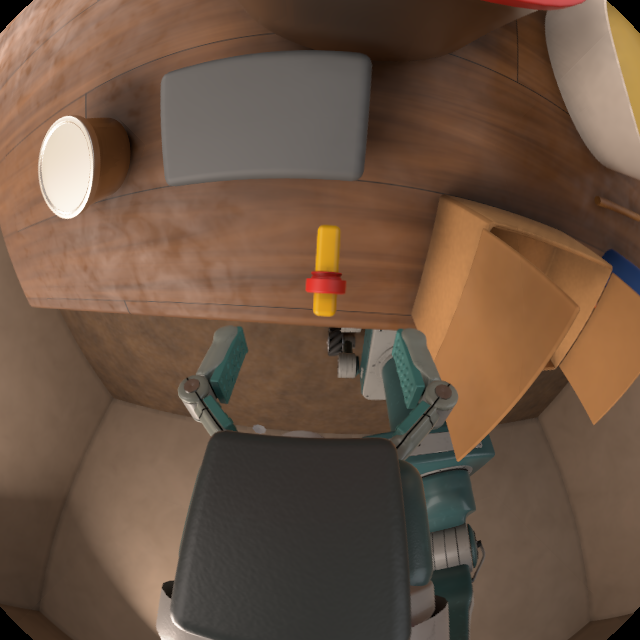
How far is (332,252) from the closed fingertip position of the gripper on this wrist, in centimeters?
6.6

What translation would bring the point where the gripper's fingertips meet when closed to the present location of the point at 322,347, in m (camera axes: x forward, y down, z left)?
(1.240, 0.136, -0.014)

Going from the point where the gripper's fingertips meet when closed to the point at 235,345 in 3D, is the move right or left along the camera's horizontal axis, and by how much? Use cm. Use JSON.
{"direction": "left", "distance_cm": 3.6}

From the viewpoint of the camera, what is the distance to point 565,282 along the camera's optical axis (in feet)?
0.658

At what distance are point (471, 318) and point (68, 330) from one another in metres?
2.469

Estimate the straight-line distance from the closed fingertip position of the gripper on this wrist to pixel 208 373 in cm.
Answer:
5.2

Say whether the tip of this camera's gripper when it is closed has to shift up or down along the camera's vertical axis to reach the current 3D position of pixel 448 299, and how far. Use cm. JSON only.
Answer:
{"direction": "up", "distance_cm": 2.5}

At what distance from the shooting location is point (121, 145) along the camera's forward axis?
0.156 meters

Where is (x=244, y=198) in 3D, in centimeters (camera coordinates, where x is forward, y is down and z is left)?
(21.3, -11.1, 6.9)

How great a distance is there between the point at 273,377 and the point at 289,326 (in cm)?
42.2

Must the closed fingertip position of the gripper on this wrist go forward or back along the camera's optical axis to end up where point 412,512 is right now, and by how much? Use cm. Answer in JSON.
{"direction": "back", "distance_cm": 7.7}

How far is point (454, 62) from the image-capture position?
12.0cm

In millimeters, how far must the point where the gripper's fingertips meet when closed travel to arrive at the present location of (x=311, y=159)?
107

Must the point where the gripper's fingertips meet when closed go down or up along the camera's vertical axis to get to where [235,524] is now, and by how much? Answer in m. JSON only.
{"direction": "down", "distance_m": 0.019}

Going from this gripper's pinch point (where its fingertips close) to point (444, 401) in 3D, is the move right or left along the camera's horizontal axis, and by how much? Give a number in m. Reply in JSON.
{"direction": "right", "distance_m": 0.043}

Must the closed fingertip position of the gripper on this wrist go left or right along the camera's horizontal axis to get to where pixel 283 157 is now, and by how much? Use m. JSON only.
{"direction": "left", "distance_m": 0.022}

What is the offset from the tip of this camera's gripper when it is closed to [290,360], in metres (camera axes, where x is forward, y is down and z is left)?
(1.310, 0.218, 0.165)

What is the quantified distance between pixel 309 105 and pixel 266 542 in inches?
7.01

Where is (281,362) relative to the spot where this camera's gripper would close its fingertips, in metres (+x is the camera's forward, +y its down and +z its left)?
(1.324, 0.232, 0.218)

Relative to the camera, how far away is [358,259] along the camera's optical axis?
0.812 feet
